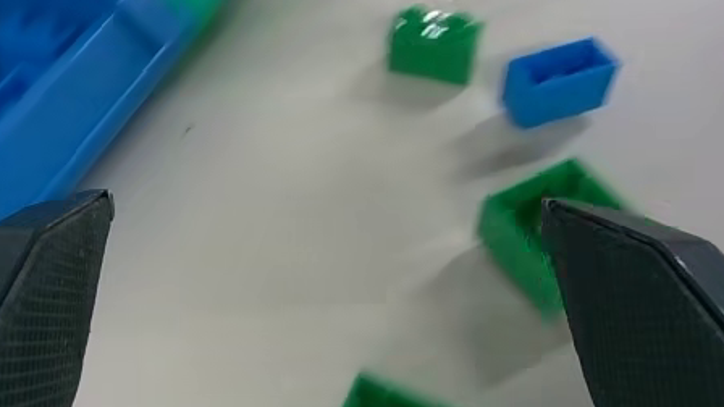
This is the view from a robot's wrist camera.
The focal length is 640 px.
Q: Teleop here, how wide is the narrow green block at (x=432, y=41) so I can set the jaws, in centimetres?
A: 3.0 centimetres
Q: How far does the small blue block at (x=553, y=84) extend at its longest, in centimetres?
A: 3.8 centimetres
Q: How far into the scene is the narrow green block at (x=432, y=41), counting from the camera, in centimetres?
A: 23.0 centimetres
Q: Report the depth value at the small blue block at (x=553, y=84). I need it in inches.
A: 8.0 inches
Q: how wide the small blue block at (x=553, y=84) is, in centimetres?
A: 2.4 centimetres
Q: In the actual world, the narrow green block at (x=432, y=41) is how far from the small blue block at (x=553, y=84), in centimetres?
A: 4.7 centimetres
